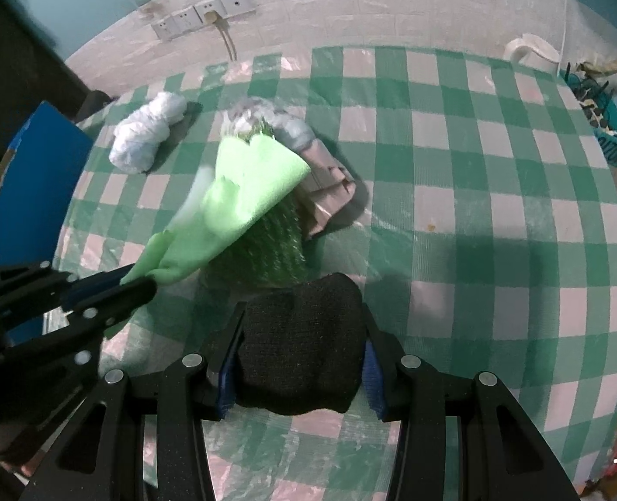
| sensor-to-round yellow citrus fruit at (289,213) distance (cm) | Not visible |
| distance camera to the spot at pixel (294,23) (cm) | 56.5 |
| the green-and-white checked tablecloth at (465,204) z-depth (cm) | 16.8 |
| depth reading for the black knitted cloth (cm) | 8.9 |
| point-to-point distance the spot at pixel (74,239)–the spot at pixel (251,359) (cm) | 26.9 |
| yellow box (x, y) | Not in this picture |
